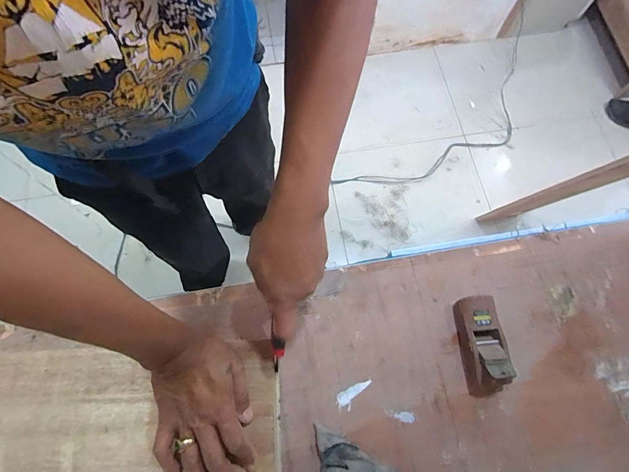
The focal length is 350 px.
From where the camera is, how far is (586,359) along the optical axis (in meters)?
0.454

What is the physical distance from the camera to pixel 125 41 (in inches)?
8.21

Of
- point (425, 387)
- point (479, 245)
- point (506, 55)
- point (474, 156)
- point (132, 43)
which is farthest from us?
point (506, 55)

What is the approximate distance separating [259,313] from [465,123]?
1.451m

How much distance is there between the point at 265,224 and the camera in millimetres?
330

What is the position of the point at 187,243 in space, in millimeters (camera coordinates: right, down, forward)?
(-270, 17, 745)

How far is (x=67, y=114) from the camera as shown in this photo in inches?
9.19

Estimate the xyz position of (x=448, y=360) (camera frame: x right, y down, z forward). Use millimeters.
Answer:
(173, 161, 453)

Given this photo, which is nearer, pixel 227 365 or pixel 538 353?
pixel 227 365

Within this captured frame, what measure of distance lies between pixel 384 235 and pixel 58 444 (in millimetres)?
1152

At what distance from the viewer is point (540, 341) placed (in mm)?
462

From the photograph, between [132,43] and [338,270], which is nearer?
[132,43]

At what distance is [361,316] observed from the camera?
1.540 ft

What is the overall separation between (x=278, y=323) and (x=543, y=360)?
1.163 ft

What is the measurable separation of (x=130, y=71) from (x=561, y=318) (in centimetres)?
55.7

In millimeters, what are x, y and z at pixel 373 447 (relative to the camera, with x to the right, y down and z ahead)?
(71, 254, 420)

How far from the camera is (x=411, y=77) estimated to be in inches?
66.33

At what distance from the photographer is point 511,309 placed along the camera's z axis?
1.560 ft

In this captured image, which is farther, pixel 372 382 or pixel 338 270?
pixel 338 270

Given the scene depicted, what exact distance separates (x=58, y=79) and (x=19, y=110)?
37mm

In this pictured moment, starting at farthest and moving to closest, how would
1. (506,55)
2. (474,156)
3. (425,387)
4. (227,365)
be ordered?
(506,55) → (474,156) → (425,387) → (227,365)

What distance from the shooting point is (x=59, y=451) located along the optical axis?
403 mm

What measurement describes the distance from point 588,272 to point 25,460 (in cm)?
75.2
